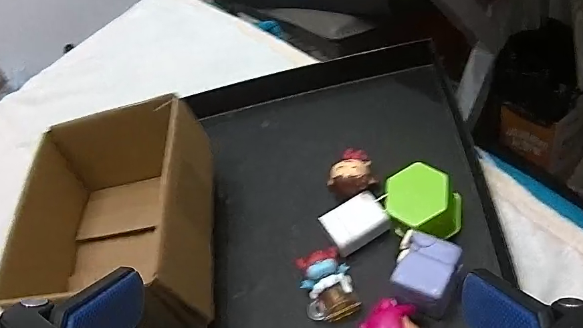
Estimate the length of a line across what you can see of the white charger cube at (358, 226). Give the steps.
Actual size ≈ 3.9 cm
Edge pixels: (344, 203), (368, 242)
Size in pixels = √((368 - 344)² + (242 - 203)²) = 46 px
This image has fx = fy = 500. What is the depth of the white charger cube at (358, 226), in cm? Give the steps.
Depth = focal length · actual size / size in pixels = 500 · 3.9 / 46 = 42.4 cm
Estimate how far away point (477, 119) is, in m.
0.805
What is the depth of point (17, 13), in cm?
151.3
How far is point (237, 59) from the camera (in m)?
0.645
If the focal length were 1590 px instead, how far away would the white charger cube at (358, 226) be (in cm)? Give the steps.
Depth = focal length · actual size / size in pixels = 1590 · 3.9 / 46 = 134.8 cm
